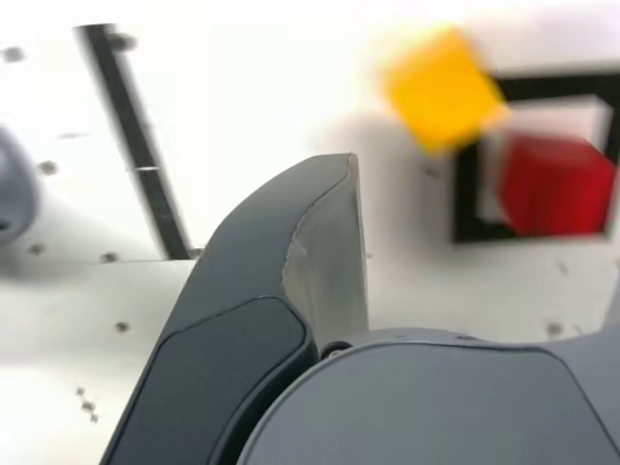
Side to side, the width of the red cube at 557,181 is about 5 centimetres.
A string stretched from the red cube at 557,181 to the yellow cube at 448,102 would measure 6 centimetres.
